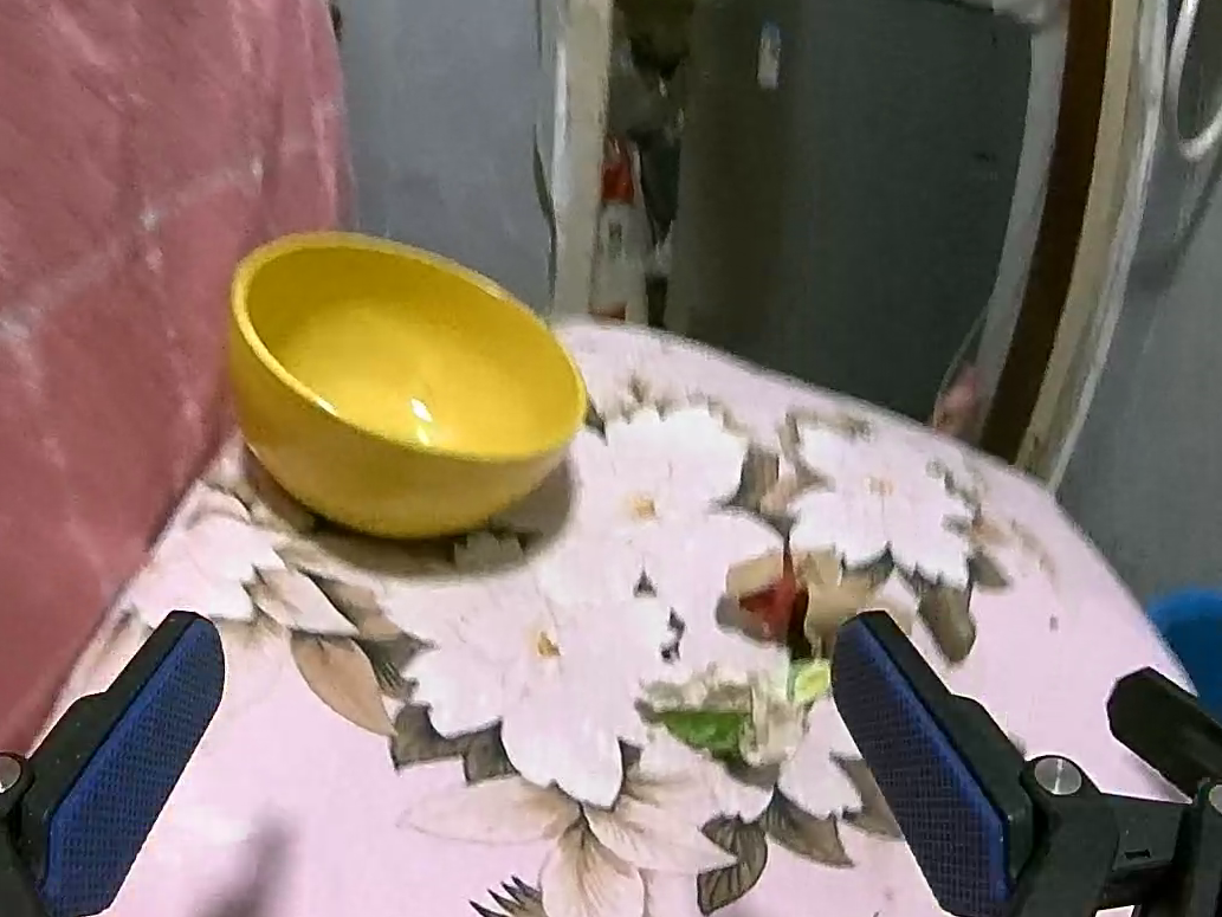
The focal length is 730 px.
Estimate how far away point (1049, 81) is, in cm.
90.4
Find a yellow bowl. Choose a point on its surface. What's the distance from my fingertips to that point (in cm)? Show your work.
Where the fingertips would meet: at (517, 600), depth: about 13.1 cm
Yellow bowl: at (407, 400), depth: about 32.7 cm
Forward = object depth - fingertip depth = 32.7 - 13.1 = 19.6 cm
Right of the fingertips: about -5.0 cm
Down from the fingertips: about -4.0 cm
Straight-line distance = sqrt(forward^2 + right^2 + down^2) = sqrt(19.6^2 + (-5.0)^2 + (-4.0)^2) = 20.6 cm
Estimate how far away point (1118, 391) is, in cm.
76.9
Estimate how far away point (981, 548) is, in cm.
29.1
